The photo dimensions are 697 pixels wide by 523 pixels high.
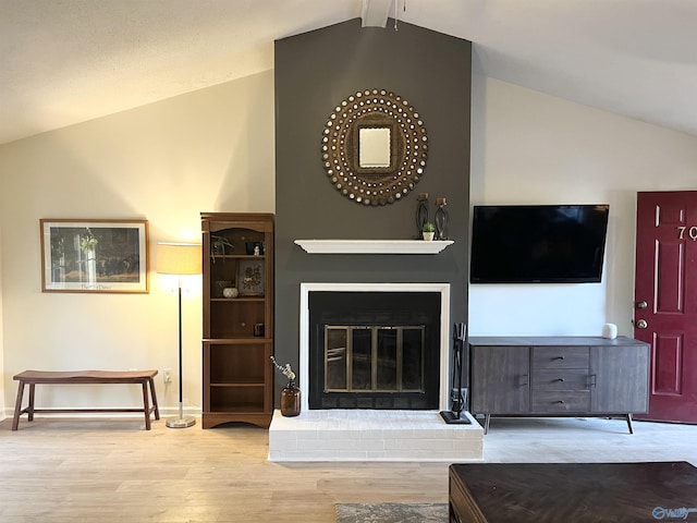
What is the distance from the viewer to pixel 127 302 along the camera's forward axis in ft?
15.0

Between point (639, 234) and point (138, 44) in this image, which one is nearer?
point (138, 44)

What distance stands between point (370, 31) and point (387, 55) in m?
0.22

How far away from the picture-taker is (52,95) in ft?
12.5

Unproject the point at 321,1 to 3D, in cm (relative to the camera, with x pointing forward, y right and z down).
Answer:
(346, -18, -173)

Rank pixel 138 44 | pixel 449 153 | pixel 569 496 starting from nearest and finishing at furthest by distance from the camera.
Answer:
pixel 569 496 < pixel 138 44 < pixel 449 153

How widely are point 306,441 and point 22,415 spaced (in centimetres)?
269

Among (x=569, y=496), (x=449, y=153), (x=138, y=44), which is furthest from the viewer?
(x=449, y=153)

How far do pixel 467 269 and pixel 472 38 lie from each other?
175cm

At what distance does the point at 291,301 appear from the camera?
4.08 metres

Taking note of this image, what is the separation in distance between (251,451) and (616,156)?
389cm

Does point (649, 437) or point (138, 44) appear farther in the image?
point (649, 437)

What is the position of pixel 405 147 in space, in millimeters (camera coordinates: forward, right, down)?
(4012, 442, -879)

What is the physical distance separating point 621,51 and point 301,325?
115 inches

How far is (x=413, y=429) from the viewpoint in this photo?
3689 mm

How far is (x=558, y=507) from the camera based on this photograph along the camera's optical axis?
82.6 inches

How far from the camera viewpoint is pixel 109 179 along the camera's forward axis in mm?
4543

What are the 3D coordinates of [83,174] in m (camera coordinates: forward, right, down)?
(4.54, -2.32, -0.76)

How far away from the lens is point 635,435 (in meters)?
4.18

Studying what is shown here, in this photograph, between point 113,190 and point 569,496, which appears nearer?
point 569,496

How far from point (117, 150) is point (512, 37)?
11.0ft

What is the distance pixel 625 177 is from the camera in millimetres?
4520

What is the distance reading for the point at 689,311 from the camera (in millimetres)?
4383
